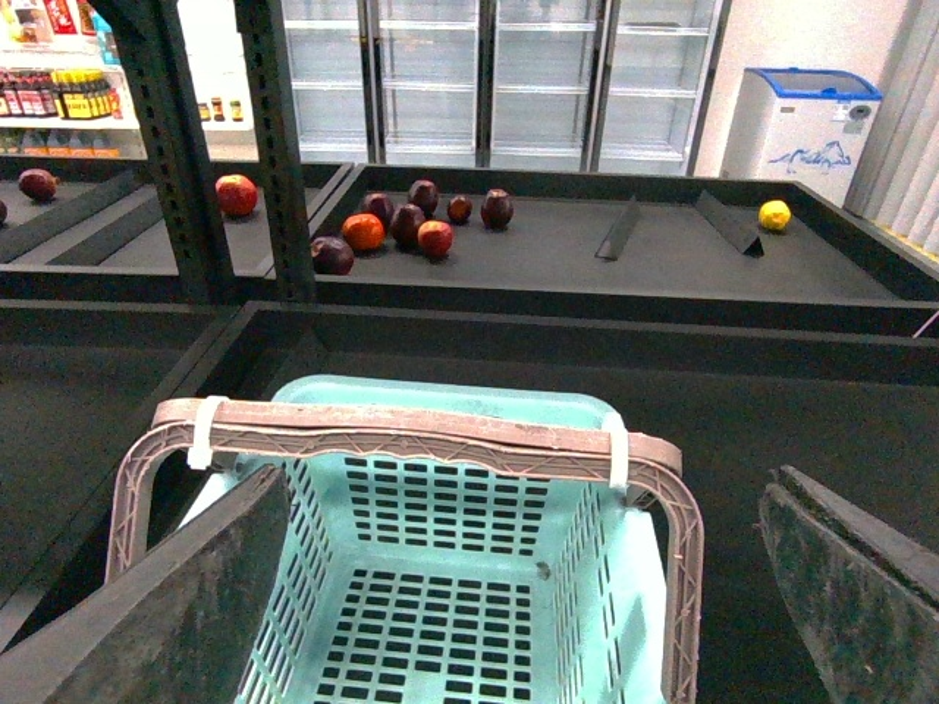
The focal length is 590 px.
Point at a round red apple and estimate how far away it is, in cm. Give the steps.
Location: (435, 235)
Endpoints: (435, 220), (435, 257)
Size in pixels = 257 - 220 = 37 px
Real size ~ 7.7 cm
Depth = focal length * real size / size in pixels = 590 * 7.7 / 37 = 122.8 cm
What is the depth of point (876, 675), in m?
0.076
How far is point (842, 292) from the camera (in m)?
1.131
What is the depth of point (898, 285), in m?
1.125
